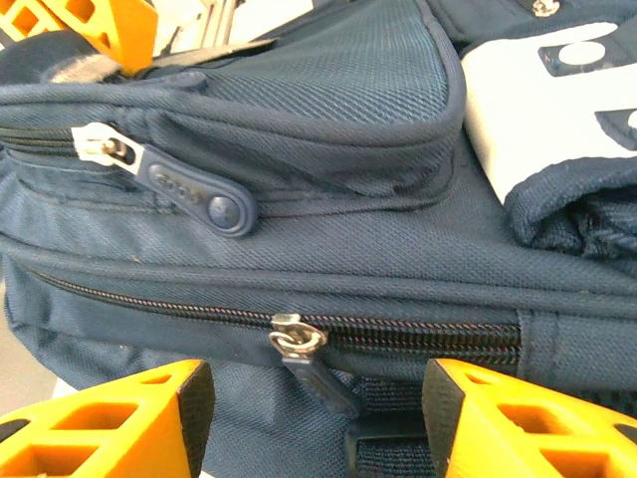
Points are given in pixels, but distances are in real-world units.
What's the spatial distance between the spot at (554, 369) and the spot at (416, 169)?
58 millimetres

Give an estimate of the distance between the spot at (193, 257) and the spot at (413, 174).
63 millimetres

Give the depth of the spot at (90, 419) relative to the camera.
70 millimetres

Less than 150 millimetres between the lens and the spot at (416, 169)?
yes

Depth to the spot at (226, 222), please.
99 millimetres

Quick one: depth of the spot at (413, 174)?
99 millimetres

